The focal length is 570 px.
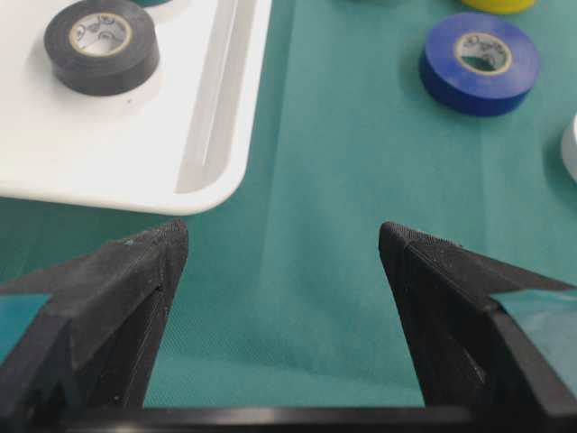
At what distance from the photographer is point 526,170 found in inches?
13.64

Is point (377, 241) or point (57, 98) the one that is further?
point (57, 98)

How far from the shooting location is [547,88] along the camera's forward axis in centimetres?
38.0

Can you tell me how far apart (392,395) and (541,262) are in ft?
0.379

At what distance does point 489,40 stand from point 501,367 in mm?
332

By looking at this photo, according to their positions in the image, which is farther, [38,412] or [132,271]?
[132,271]

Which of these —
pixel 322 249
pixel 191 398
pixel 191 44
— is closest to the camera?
pixel 191 398

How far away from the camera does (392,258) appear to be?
151mm

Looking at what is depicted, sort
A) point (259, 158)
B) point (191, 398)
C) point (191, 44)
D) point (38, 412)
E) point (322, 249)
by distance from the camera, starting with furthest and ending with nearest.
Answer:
point (191, 44), point (259, 158), point (322, 249), point (191, 398), point (38, 412)

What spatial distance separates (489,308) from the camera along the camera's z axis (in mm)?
96

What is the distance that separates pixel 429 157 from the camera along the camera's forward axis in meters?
0.348

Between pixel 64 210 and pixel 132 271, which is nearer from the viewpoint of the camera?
pixel 132 271

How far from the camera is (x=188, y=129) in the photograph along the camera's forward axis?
34.4cm

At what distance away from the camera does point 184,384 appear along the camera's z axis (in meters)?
0.274

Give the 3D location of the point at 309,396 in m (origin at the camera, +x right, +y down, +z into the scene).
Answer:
(0.015, 0.088, 0.275)

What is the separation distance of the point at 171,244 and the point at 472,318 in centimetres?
7.9

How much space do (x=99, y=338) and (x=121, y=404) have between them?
0.079 feet

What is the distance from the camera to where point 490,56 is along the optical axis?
1.256ft

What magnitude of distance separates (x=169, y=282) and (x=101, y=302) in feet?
0.142

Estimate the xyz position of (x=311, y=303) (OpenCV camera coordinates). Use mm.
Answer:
(17, 47, 298)

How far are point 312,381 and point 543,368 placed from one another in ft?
0.657

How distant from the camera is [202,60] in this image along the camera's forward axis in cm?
37.1

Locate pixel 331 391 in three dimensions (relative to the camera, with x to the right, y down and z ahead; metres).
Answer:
(0.025, 0.086, 0.277)
